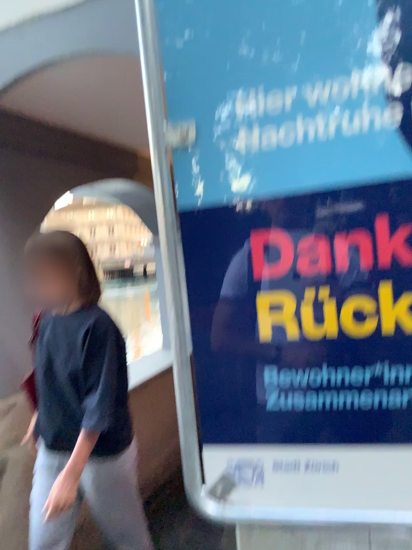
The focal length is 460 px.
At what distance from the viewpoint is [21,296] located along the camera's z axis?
215 centimetres

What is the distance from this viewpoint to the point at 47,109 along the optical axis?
6.35ft

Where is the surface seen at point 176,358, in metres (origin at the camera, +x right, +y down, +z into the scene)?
(-0.05, 0.14, 0.73)

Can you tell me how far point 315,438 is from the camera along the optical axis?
705mm

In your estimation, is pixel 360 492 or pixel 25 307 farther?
pixel 25 307

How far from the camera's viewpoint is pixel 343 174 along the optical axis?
26.7 inches

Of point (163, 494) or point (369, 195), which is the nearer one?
point (369, 195)

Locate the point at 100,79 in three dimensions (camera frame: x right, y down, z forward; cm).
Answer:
(-38, -69, 166)

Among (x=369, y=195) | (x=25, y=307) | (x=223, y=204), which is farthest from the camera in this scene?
(x=25, y=307)

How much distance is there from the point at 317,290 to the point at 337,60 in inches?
13.1

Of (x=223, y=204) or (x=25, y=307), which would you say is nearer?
(x=223, y=204)

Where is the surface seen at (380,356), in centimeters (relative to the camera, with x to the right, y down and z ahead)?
(26, 13, 68)

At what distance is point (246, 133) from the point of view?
699mm

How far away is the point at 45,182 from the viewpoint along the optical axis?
235 cm

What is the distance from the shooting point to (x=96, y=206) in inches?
112

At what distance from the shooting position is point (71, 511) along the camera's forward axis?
1636 mm

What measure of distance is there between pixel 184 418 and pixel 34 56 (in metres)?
1.51

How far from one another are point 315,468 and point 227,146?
514 mm

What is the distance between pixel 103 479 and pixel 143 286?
2257 mm

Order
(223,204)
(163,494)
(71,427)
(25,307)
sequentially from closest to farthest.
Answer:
(223,204)
(71,427)
(25,307)
(163,494)

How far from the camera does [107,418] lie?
1.45m

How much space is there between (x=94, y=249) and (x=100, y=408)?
1647mm

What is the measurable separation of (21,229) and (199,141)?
1.70 metres
